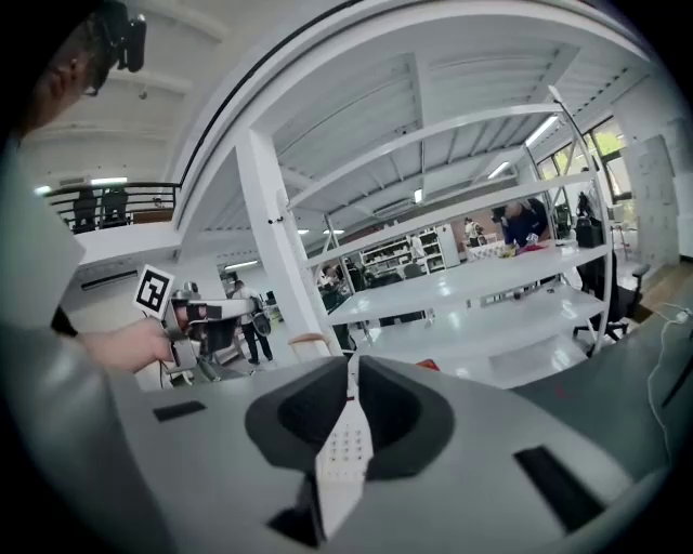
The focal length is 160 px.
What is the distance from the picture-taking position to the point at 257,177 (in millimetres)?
958

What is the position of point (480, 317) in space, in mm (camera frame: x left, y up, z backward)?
(-994, -336, -1063)

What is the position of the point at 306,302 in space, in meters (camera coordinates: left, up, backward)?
(0.320, -0.194, -1.102)

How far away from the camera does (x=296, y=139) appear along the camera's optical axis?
1507 mm

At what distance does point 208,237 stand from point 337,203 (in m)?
2.933

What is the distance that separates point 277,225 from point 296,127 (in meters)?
1.288

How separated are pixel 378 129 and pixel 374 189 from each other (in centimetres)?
126.6

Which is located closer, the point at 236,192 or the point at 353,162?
the point at 353,162

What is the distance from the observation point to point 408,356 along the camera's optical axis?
1.019 metres

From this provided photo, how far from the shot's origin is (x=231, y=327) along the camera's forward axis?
0.796 feet

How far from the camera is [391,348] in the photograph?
3.907 feet

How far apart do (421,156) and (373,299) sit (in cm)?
108.4

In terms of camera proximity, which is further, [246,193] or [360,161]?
[246,193]

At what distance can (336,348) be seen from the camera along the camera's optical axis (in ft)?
3.864

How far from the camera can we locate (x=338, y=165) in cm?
234.9

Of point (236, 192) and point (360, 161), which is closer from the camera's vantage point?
point (360, 161)

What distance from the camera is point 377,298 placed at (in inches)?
48.01
